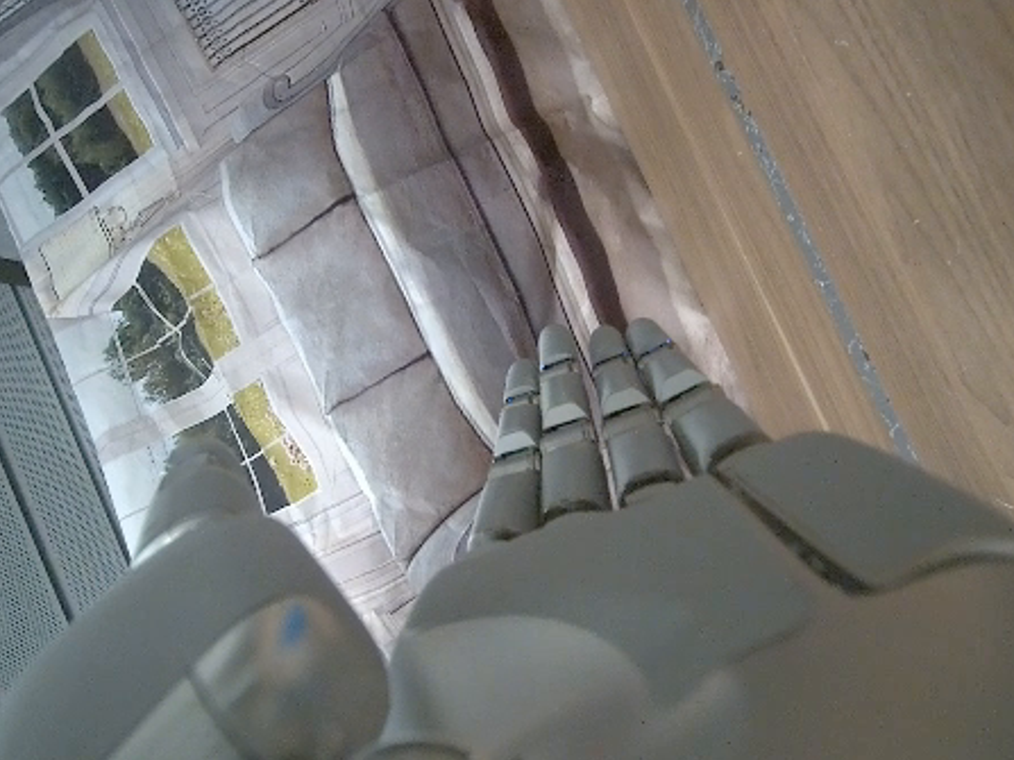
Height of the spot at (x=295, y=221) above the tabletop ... 38.4cm
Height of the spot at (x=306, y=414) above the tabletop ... 47.3cm
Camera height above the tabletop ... 17.2cm
